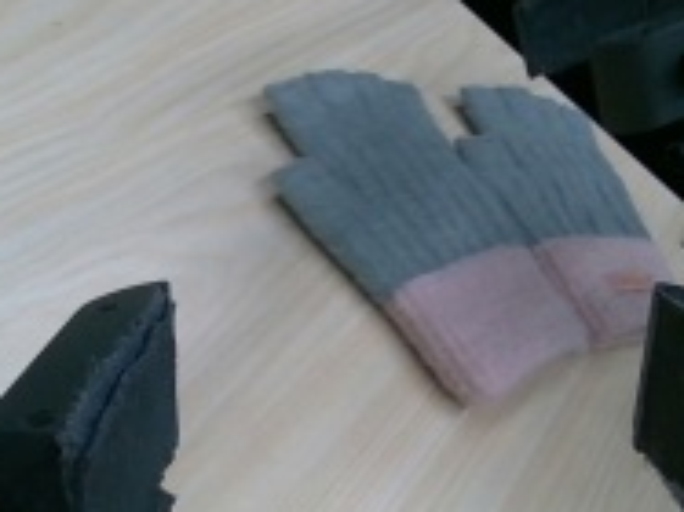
[INFO] the spot at pixel [645, 246] camera depth: 37.6 centimeters
[INFO] the spot at pixel [470, 56] vs the spot at pixel [590, 455] depth delta: 14.0 centimeters
[INFO] viewer distance to the spot at pixel [411, 206]: 32.2 centimeters
[INFO] the spot at pixel [590, 455] / the spot at pixel [254, 243] distance: 15.2 centimeters
